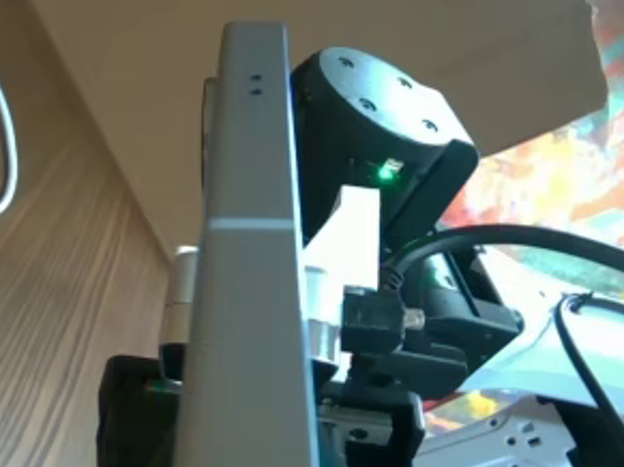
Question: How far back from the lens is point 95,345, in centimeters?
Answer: It's 65cm away.

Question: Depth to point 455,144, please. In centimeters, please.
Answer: Around 25cm.

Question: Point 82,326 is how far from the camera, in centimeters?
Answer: 64cm from the camera.

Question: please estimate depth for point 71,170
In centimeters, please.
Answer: I'd say 75cm.

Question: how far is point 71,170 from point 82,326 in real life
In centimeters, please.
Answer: Approximately 20cm.

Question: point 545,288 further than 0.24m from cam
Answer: Yes.

